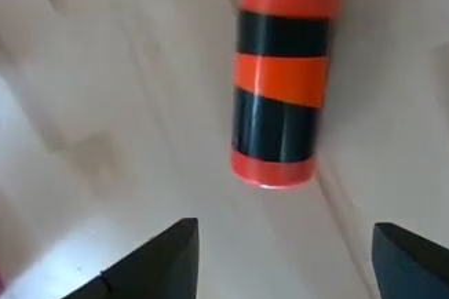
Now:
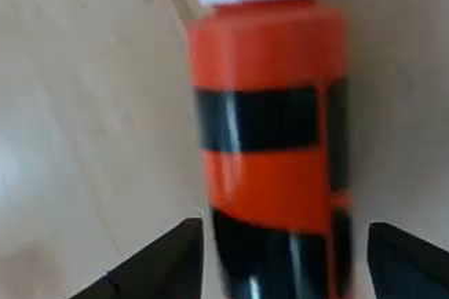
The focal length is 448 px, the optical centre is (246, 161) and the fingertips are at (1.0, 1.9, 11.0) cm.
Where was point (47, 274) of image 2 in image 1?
[111, 157]
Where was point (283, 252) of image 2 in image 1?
[278, 122]
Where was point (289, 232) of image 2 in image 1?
[284, 111]
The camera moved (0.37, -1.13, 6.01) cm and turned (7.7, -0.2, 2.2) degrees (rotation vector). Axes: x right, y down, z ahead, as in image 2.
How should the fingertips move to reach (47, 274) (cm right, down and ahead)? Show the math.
Match in image 1: (111, 157)
Lens distortion: small
Without the rotation = (111, 157) rotated by (-7.7, 0.2, -2.2) degrees = (113, 223)
Shift in x = 113 - 47 = 66 px
Pixels from centre = 113 - 246 = -133 px
Depth = (focal length * move right - pixels from centre * move ahead) / shift = (448 * 0.37 - (-133) * 6.01) / 66 = (165.76 - (-799.33)) / 66 = 965.09 / 66 = 14.6 cm
Right of the camera = (x - centre x) * depth / focal length = (47 - 246) * 14.6 / 448 = -6.5 cm
Down from the camera = (y - centre y) * depth / focal length = (274 - 161) * 14.6 / 448 = 3.7 cm
Offset = (right, down, depth) - fingertips = (-6.5, 3.7, 14.6) - (1.0, 1.9, 11.0) = (-7.5, 1.8, 3.6) cm
Between the fingers? no
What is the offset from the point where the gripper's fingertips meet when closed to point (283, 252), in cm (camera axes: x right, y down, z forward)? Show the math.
Match in image 1: (278, 122)
Lens distortion: small
Without the rotation = (278, 122) rotated by (-7.7, 0.2, -2.2) degrees = (279, 181)
Shift in y = 181 - 252 = -71 px
Pixels from centre = 181 - 161 = 20 px
Depth = (focal length * move down - pixels from centre * move ahead) / shift = (448 * (-1.13) - 20 * 6.01) / (-71) = (-506.24 - 120.2) / (-71) = -626.44 / (-71) = 8.8 cm
Right of the camera = (x - centre x) * depth / focal length = (283 - 246) * 8.8 / 448 = 0.7 cm
Down from the camera = (y - centre y) * depth / focal length = (252 - 161) * 8.8 / 448 = 1.8 cm
Offset = (right, down, depth) - fingertips = (0.7, 1.8, 8.8) - (1.0, 1.9, 11.0) = (-0.3, -0.1, -2.2) cm
Between the fingers? yes
